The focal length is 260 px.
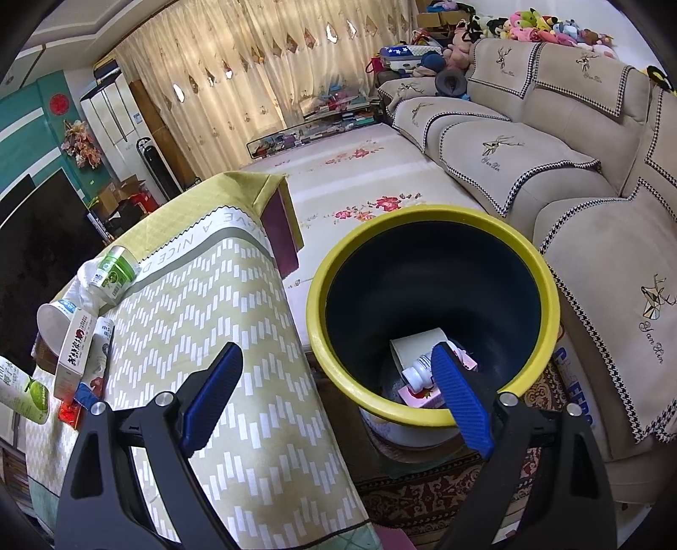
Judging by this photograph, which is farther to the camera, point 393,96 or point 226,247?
point 393,96

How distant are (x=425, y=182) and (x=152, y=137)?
237.1 cm

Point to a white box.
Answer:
(74, 351)

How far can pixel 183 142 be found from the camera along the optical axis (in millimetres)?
2170

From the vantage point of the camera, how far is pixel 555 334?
0.15 metres

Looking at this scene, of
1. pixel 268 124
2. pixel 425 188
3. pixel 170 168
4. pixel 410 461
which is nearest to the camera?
pixel 410 461

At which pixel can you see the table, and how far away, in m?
(220,305), 0.198 m

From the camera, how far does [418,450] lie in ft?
1.19

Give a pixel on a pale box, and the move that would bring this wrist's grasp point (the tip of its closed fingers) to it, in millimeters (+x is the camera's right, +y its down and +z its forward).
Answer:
(417, 345), offset (122, 67, 245)

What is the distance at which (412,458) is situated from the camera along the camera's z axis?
36.6cm

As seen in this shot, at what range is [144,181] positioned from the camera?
1834 mm

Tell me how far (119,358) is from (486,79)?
2.04m

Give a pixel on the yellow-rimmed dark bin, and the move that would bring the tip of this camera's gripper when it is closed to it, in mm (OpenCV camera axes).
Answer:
[432, 313], offset (140, 17, 233)

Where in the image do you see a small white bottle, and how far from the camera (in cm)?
[417, 375], 32.3 cm

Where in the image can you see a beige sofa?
(550, 169)

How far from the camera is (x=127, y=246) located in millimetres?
342

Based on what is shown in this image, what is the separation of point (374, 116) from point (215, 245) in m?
2.29

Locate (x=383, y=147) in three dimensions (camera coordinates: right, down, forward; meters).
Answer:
(0.324, -0.884, 1.599)

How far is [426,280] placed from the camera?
1.070ft

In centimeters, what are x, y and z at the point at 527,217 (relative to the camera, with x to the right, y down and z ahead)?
(58.5, -18.4, 62.4)

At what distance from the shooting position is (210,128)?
2.17m

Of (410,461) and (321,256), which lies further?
(321,256)

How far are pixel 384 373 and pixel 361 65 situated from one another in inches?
107.24
